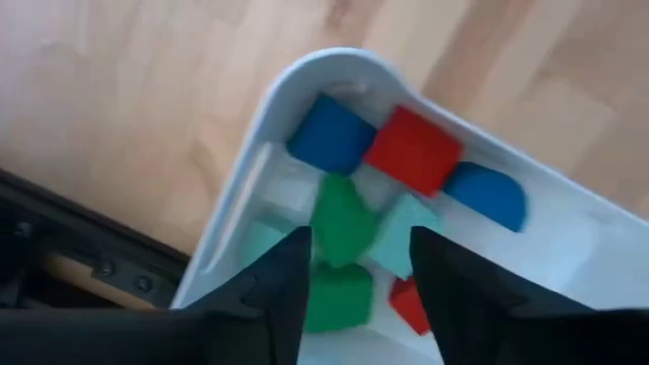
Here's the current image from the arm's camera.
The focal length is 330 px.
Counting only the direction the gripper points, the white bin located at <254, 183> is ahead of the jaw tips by 2.6cm.
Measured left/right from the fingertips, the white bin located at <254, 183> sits 3.9cm to the left.
